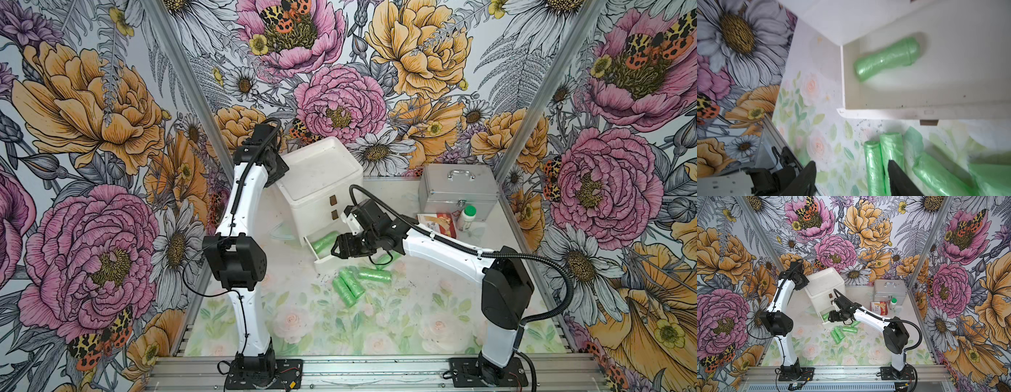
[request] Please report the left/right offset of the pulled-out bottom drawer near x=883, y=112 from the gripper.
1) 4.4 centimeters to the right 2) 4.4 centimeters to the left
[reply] 1
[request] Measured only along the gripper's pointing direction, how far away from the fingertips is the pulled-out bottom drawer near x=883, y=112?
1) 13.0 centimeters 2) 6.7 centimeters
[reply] 2
